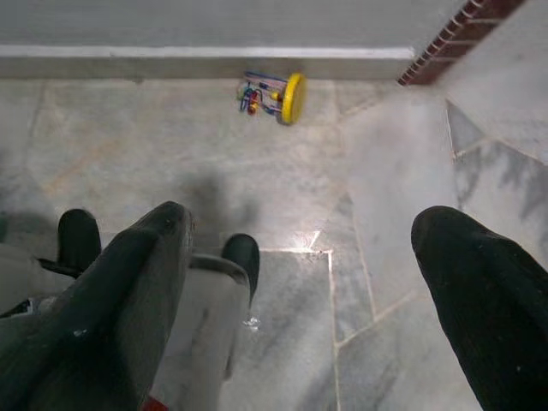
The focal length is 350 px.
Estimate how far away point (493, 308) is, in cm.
6.6
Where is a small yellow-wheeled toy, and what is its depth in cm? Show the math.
Location: (261, 93)
Edges: (238, 97), (303, 99)
Apparent span = sqrt((303 - 238)^2 + (99 - 97)^2) = 65 px
Physical span: about 12.4 cm
Depth = focal length * physical span / apparent span = 350 * 12.4 / 65 = 66.8 cm
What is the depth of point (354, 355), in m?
0.62
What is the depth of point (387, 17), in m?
0.49
